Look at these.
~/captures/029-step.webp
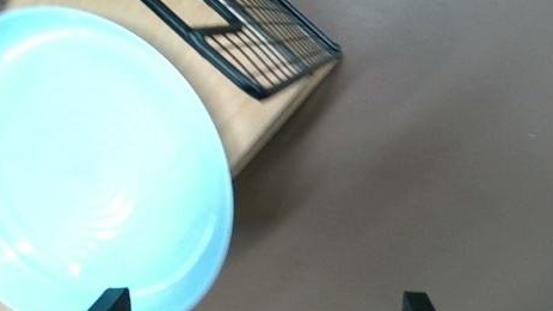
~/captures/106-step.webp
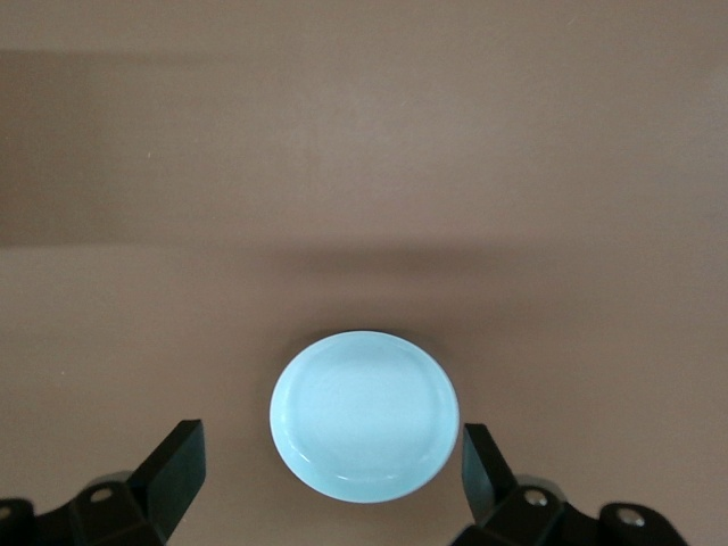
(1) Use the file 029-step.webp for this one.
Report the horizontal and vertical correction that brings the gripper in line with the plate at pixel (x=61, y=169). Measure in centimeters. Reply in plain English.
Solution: 12.8 cm to the left and 2.7 cm up, then it's aligned.
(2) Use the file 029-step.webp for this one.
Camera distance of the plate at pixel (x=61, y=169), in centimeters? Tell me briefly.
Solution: Looks like 26.8 cm.
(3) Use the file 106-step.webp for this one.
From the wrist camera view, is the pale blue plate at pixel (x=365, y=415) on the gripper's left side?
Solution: no
